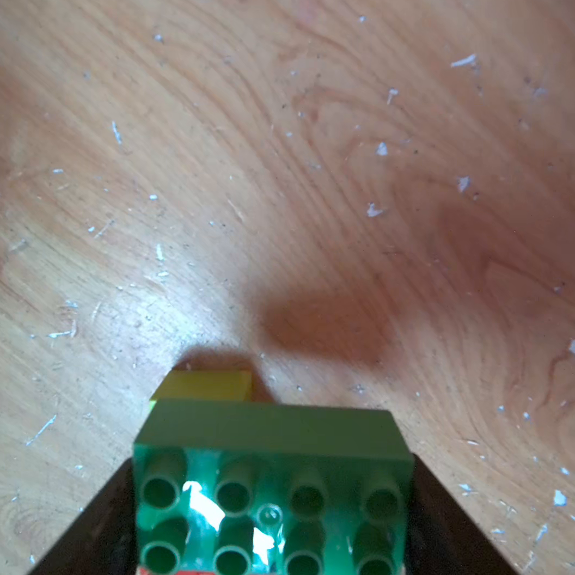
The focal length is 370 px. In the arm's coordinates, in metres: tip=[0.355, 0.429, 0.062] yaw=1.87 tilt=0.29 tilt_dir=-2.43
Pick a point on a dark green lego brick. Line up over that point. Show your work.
Dark green lego brick: pixel (264, 429)
Spot straight below the gripper: (274, 476)
Error right in the picture ≈ -0.001 m
Error up in the picture ≈ 0.019 m
Picture right, in the arm's axes = (cos(yaw), sin(yaw)) = (cos(1.87), sin(1.87)) = (-0.295, 0.956)
Picture up, in the arm's axes = (-sin(yaw), cos(yaw)) = (-0.956, -0.295)
Move = error right × picture right + error up × picture up = -0.001 × (-0.295, 0.956) + 0.019 × (-0.956, -0.295) = (-0.018, -0.007) m
Goal = tip + move = (0.355, 0.429) + (-0.018, -0.007) = (0.337, 0.422) m
Distance to move = √((-0.018)² + (-0.007)²) = 0.019 m
Lined up before the move (within 0.02 m)? 0.019 < 0.02, so yes
